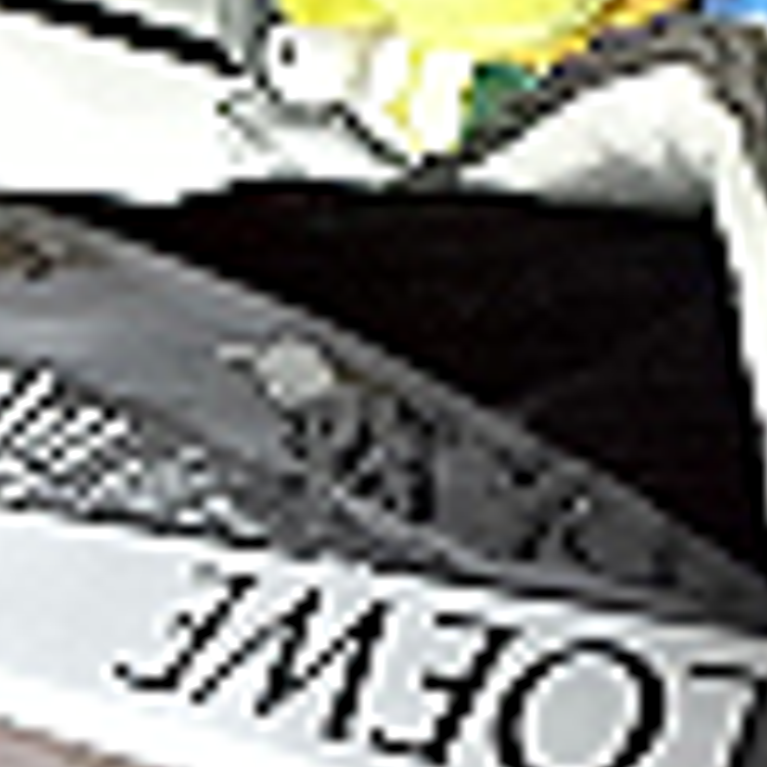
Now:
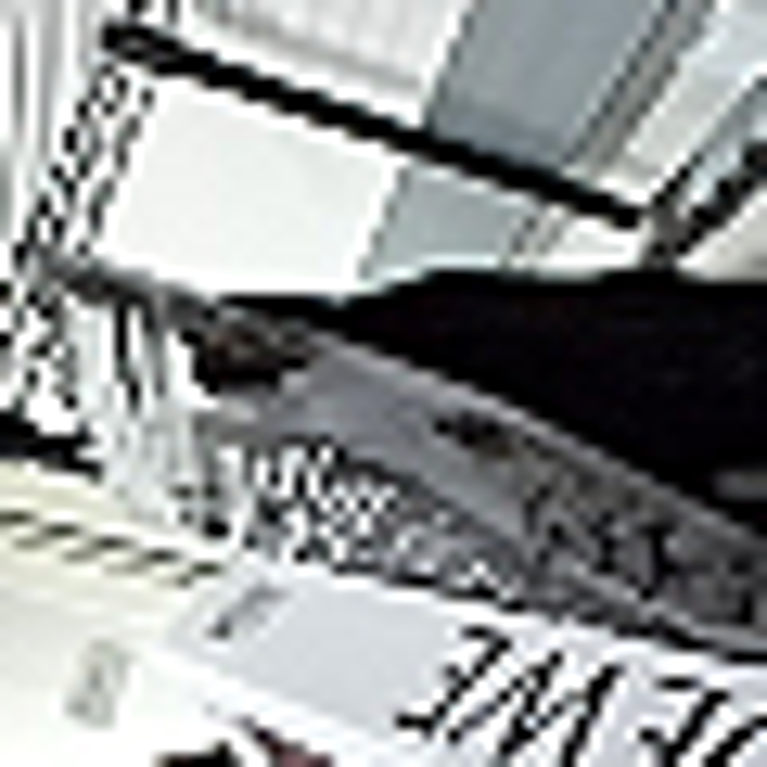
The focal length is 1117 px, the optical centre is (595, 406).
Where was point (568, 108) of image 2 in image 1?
out of view
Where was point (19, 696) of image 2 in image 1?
out of view
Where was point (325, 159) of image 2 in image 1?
out of view
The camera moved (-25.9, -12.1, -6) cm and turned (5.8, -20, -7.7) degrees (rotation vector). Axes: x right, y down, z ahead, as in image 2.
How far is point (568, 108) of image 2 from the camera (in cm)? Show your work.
In image 1: out of view, so can't triangulate
Depth ≈ 84.9 cm
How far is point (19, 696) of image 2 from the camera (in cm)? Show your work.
In image 1: out of view, so can't triangulate
Depth ≈ 251.2 cm
